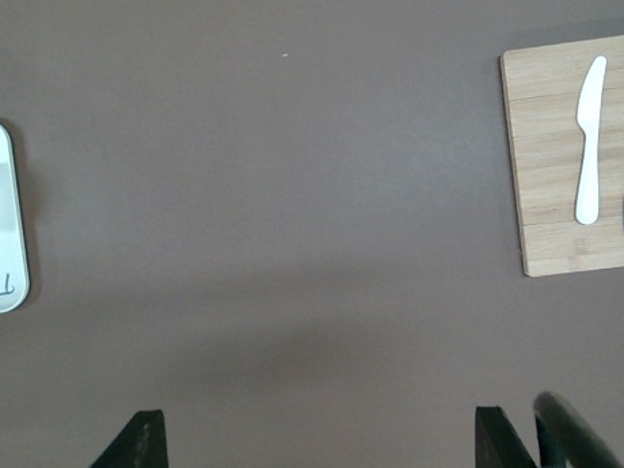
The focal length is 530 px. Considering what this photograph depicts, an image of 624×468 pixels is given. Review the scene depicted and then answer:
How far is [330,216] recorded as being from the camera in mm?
574

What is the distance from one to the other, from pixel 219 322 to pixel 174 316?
2.01 inches

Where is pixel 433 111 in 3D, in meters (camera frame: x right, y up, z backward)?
(0.131, 0.131, -0.553)

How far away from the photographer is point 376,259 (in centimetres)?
57.0

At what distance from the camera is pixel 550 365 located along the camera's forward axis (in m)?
0.55

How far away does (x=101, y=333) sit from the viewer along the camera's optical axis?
0.61 meters

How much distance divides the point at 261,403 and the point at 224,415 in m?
0.04

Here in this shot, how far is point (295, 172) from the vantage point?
57.6 cm

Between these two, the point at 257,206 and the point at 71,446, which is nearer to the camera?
the point at 257,206

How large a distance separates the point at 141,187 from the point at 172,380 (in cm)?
21.9

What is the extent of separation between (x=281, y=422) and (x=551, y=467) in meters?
0.52

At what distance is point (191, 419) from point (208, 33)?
43.1 cm

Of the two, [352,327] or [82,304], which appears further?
[82,304]

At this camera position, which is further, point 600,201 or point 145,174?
point 145,174

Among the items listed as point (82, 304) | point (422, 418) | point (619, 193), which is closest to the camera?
point (619, 193)

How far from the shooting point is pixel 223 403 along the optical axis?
0.60 m

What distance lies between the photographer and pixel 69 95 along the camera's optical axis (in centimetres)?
60.3

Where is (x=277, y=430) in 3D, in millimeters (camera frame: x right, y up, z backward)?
(-38, -220, -595)

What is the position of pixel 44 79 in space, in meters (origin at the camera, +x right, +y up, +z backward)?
(-0.298, 0.173, -0.605)

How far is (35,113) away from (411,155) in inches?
16.62

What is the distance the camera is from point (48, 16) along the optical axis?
0.60m

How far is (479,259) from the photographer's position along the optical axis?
55.6 centimetres

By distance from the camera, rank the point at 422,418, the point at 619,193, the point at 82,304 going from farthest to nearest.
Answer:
the point at 82,304 > the point at 422,418 > the point at 619,193
